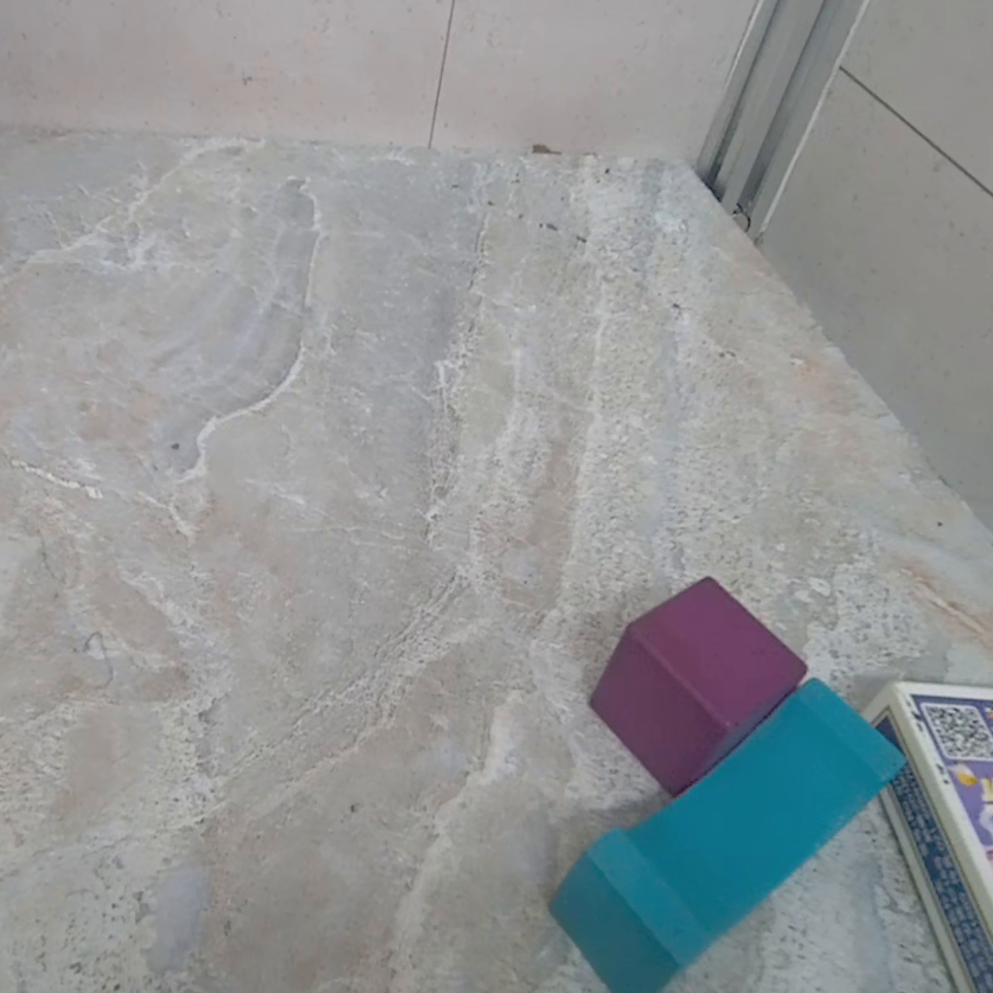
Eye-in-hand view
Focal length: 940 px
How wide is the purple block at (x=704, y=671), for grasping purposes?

Approximately 4.1 centimeters.

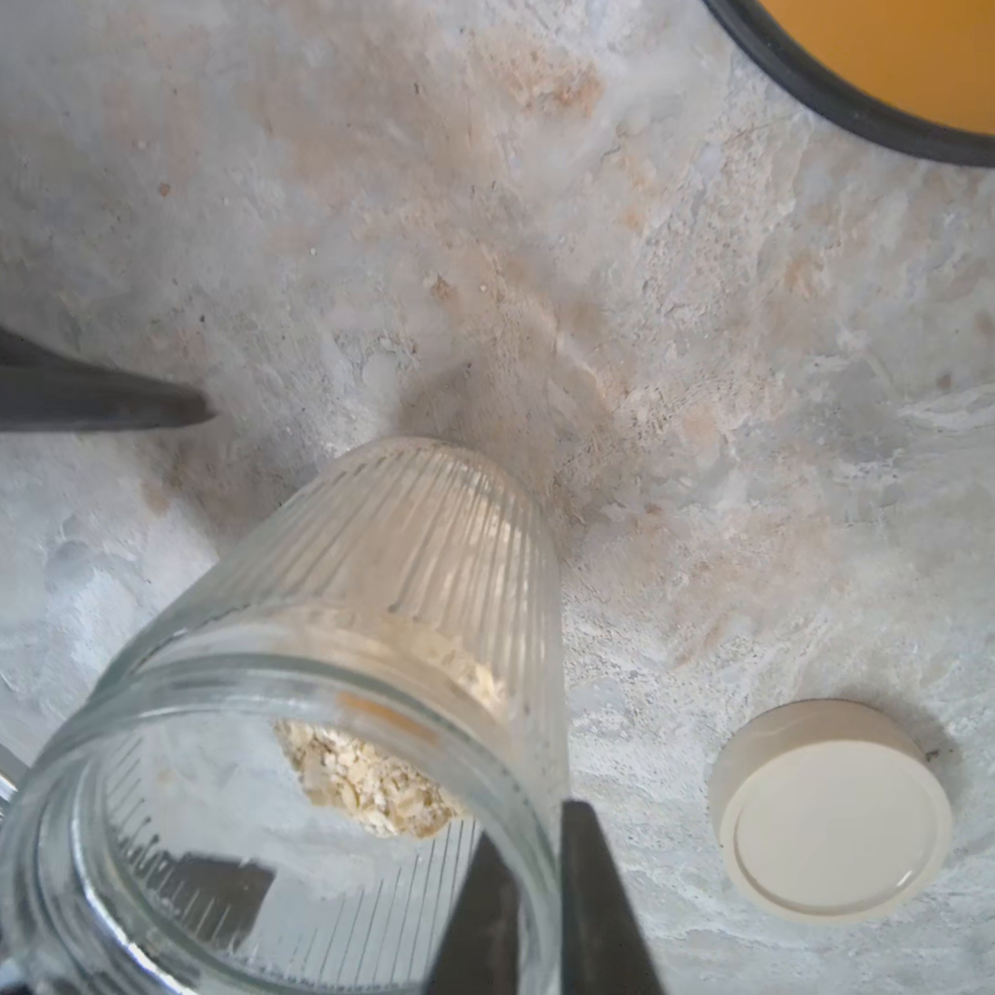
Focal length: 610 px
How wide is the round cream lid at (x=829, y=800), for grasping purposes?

Approximately 7.8 centimeters.

